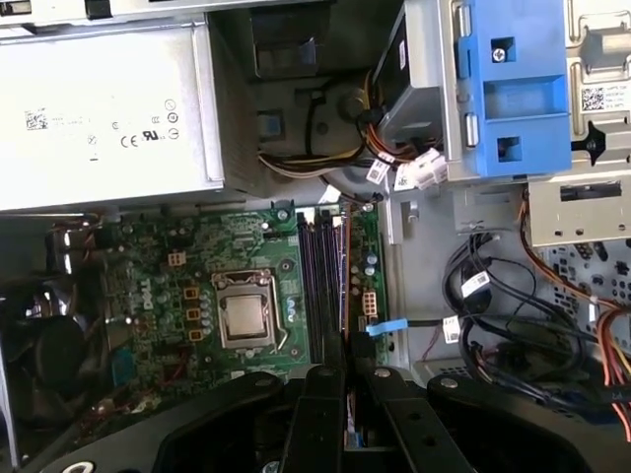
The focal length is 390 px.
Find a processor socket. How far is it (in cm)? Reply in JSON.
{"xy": [248, 312], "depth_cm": 33.0}
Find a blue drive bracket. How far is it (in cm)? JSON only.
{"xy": [511, 49], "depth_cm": 17.2}
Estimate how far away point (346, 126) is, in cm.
33.3
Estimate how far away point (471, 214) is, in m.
0.285
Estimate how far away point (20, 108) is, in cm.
18.2
